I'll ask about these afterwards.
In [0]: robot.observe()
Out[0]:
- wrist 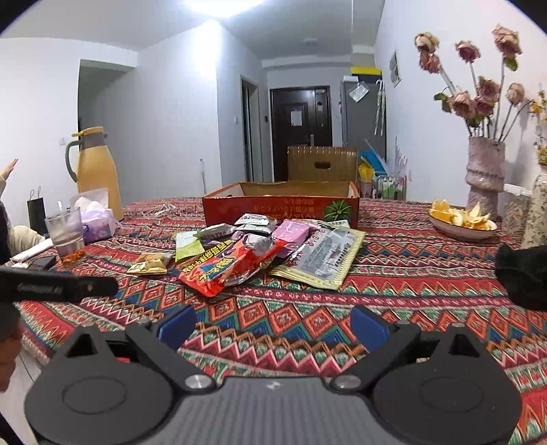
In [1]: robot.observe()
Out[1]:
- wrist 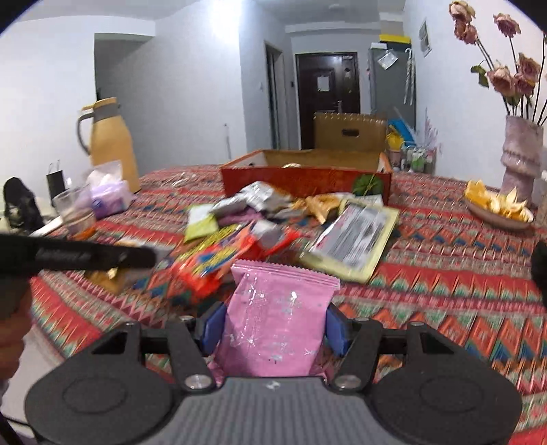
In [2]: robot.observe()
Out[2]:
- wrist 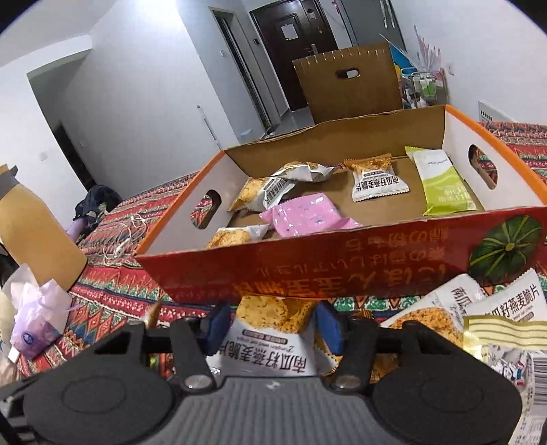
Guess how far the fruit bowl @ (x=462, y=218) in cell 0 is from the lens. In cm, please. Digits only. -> 42.3
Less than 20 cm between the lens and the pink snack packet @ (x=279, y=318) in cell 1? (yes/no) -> Yes.
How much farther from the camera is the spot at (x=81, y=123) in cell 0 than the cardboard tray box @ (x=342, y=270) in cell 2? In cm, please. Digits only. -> 297.3
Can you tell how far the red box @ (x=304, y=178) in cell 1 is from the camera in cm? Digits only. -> 43.8
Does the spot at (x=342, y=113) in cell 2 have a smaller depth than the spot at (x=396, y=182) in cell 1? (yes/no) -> No.
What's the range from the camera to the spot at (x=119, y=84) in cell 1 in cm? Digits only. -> 289.0
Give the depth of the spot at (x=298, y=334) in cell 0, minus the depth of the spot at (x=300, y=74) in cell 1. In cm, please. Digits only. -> -373.7
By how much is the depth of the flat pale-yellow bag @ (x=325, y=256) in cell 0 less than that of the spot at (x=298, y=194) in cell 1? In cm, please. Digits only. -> 10.8
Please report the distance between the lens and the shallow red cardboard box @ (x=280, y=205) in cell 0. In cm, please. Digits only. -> 49.2
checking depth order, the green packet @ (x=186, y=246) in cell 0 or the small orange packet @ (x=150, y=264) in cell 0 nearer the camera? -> small orange packet
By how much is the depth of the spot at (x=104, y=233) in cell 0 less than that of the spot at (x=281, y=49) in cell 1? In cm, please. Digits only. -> 280.3
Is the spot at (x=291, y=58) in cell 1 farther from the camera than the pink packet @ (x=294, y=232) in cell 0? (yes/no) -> Yes.
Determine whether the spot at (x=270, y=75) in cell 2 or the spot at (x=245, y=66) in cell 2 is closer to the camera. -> spot at (x=245, y=66) in cell 2
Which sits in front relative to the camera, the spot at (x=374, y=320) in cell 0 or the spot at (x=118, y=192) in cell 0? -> spot at (x=374, y=320) in cell 0
